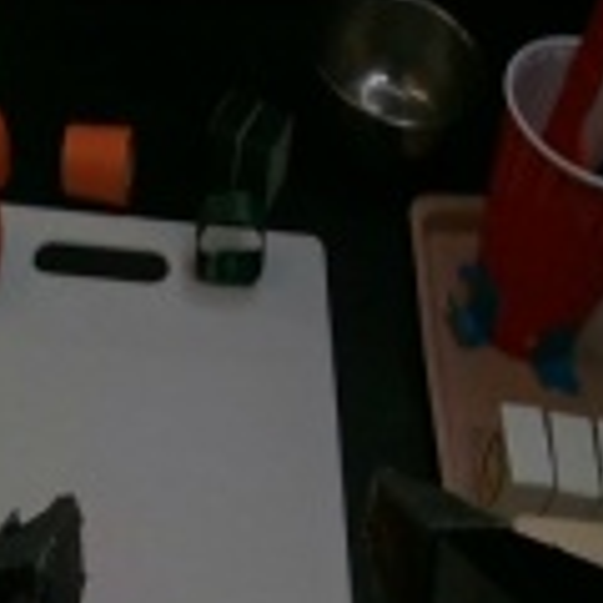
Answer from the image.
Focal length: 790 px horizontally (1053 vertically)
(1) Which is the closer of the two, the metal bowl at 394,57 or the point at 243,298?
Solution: the point at 243,298
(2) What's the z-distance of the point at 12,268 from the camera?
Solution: 456 millimetres
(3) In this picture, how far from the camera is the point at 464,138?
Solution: 600 millimetres
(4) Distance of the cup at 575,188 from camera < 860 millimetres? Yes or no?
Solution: yes
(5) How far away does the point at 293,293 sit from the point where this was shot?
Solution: 490 millimetres
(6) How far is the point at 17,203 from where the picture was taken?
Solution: 490 millimetres
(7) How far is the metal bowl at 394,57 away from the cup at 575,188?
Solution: 223 millimetres
